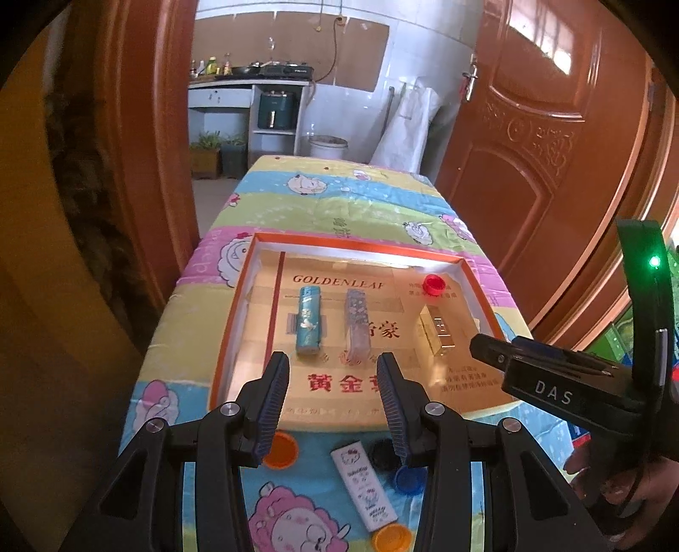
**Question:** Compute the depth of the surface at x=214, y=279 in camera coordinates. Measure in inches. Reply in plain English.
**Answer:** 11.5 inches.

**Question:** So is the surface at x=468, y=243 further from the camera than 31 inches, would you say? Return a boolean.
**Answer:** False

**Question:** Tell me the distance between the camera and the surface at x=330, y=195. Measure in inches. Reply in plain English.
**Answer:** Its depth is about 19.5 inches.

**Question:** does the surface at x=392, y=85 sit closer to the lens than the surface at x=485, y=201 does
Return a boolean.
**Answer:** False

